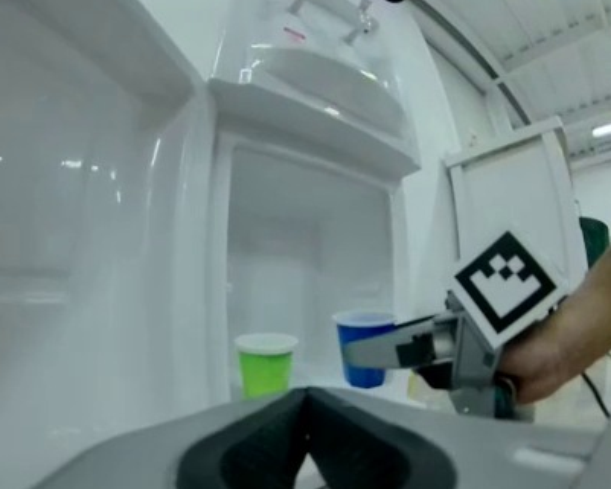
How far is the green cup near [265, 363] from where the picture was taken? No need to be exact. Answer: 0.22 metres
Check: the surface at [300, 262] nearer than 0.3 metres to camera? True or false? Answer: False
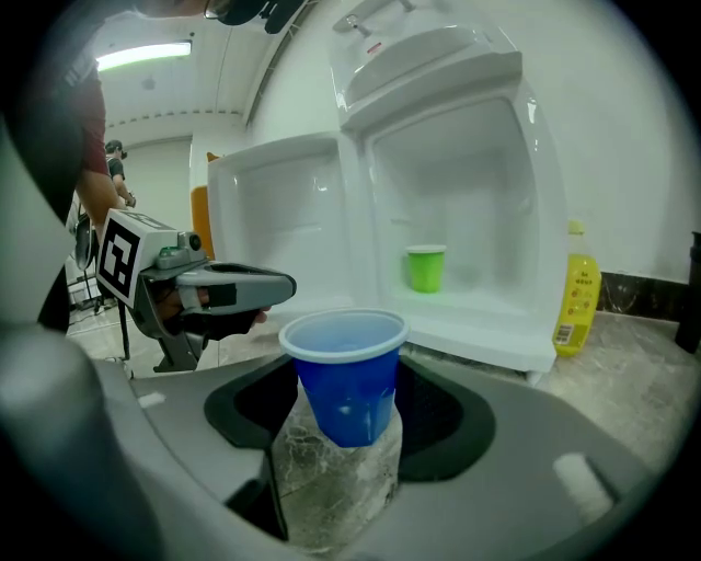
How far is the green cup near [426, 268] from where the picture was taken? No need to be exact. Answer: 0.27 metres
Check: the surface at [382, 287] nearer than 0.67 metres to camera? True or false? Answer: True
